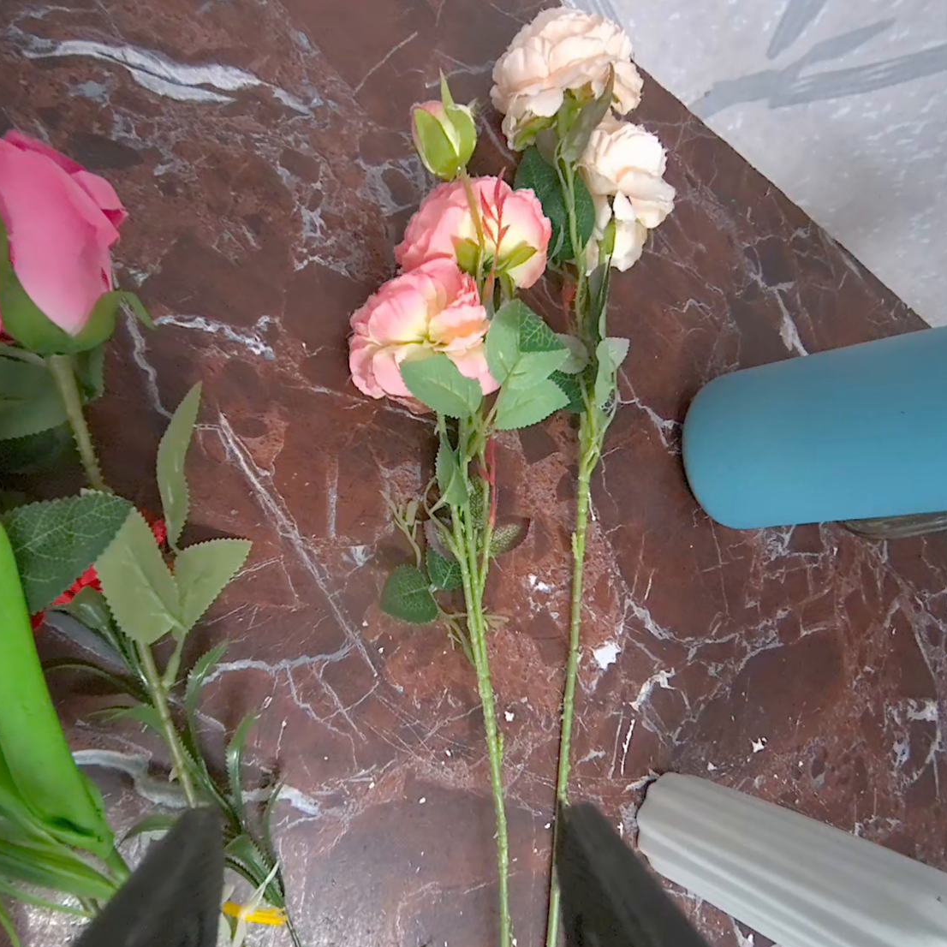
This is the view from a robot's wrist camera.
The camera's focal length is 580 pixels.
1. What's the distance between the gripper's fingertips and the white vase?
About 11.0 inches
